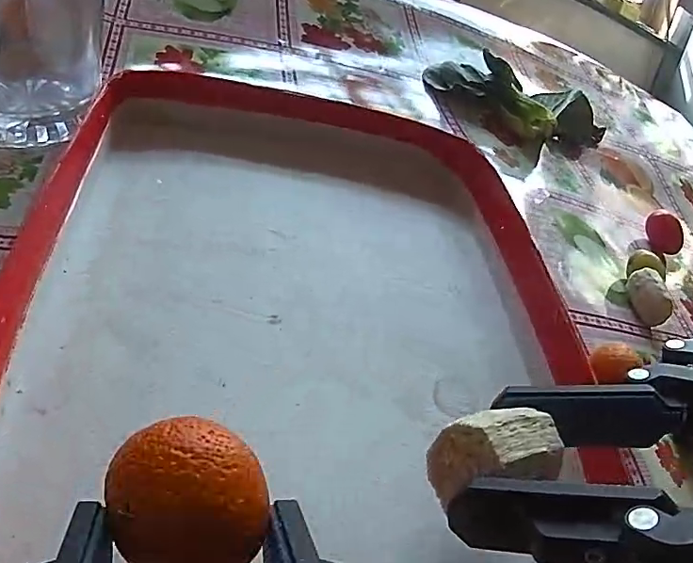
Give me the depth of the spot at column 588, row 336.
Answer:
In this image, the depth of the spot at column 588, row 336 is roughly 282 millimetres.
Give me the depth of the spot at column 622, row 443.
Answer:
In this image, the depth of the spot at column 622, row 443 is roughly 157 millimetres.
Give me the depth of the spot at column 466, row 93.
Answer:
In this image, the depth of the spot at column 466, row 93 is roughly 459 millimetres.
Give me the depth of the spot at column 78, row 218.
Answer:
In this image, the depth of the spot at column 78, row 218 is roughly 219 millimetres.
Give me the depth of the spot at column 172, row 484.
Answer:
In this image, the depth of the spot at column 172, row 484 is roughly 97 millimetres.
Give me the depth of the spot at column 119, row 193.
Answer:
In this image, the depth of the spot at column 119, row 193 is roughly 241 millimetres.
